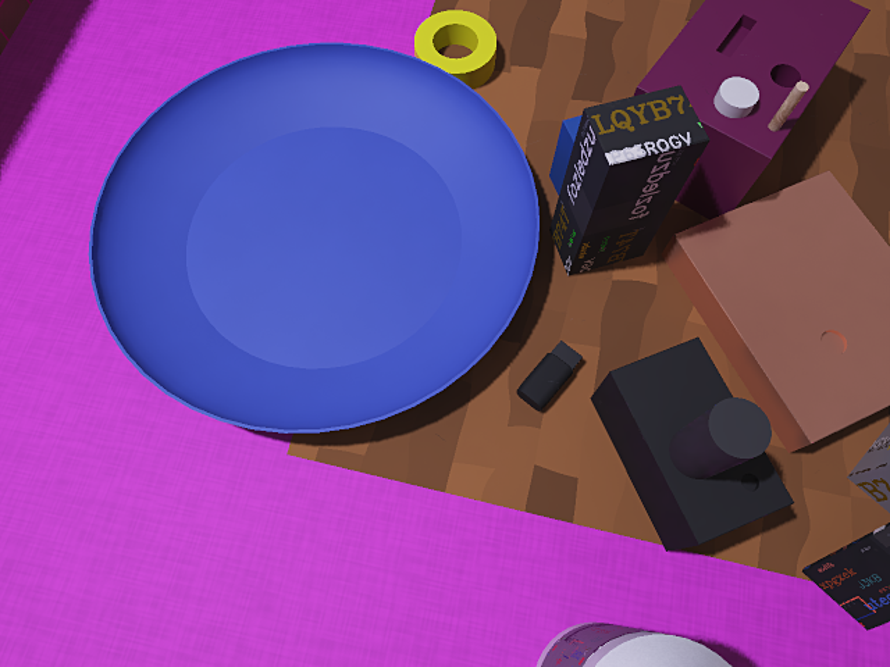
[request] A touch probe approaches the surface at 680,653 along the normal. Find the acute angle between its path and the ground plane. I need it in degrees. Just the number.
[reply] 32
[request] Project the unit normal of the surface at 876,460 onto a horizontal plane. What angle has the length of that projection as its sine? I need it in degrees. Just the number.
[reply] 90
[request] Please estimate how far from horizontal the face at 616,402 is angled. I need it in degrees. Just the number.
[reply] 89
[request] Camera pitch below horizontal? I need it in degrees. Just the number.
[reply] 68
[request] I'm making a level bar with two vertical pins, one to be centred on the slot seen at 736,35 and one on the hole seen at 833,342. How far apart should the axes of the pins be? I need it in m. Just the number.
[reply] 0.18
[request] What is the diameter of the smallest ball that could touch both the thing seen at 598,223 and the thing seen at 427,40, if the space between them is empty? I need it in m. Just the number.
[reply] 0.12
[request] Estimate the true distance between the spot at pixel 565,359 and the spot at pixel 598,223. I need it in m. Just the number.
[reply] 0.08
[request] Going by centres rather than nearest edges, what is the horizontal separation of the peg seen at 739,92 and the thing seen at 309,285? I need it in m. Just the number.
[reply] 0.25
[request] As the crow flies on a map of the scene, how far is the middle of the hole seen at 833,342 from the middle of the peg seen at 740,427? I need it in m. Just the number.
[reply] 0.12
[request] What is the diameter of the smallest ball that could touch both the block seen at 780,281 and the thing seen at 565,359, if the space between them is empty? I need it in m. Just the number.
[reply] 0.08
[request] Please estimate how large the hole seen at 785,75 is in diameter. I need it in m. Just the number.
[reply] 0.02
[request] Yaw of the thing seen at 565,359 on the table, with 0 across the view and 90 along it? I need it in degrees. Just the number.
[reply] 49
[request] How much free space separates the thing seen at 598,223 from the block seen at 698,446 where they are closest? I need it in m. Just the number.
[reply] 0.07
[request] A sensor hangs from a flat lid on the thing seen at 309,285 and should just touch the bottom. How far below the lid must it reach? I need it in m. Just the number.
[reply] 0.03
